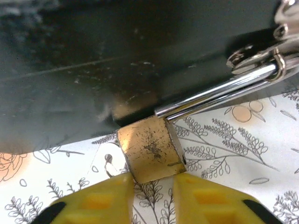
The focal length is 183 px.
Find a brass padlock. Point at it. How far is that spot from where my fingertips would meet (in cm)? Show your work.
Where the fingertips would meet: pixel (153, 181), depth: about 9.3 cm
Brass padlock: pixel (150, 149), depth: about 8.3 cm
Forward = object depth - fingertip depth = 8.3 - 9.3 = -1.0 cm
Right of the fingertips: about -0.1 cm
Down from the fingertips: about -1.8 cm
Distance = sqrt(forward^2 + right^2 + down^2) = sqrt((-1.0)^2 + (-0.1)^2 + (-1.8)^2) = 2.1 cm
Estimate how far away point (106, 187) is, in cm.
7.4
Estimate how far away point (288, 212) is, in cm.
9.3
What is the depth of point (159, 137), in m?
0.082
